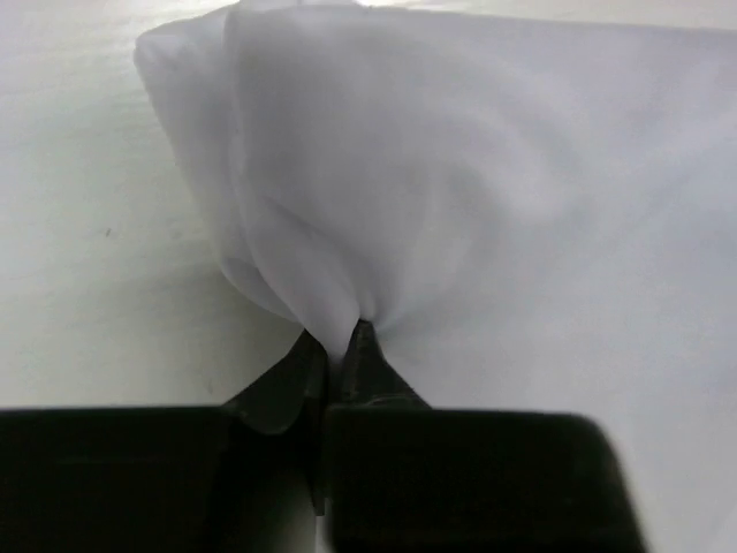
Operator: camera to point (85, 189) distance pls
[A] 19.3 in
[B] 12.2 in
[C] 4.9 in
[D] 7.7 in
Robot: [C]
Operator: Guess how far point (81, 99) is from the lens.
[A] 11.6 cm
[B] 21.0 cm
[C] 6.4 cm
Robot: [A]
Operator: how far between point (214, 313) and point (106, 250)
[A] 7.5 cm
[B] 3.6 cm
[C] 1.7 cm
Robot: [B]
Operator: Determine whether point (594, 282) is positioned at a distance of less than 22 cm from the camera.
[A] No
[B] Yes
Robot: [B]
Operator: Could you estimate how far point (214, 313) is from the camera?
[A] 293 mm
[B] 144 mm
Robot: [B]
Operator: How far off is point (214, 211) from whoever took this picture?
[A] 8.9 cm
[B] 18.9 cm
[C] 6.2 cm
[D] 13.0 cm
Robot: [D]
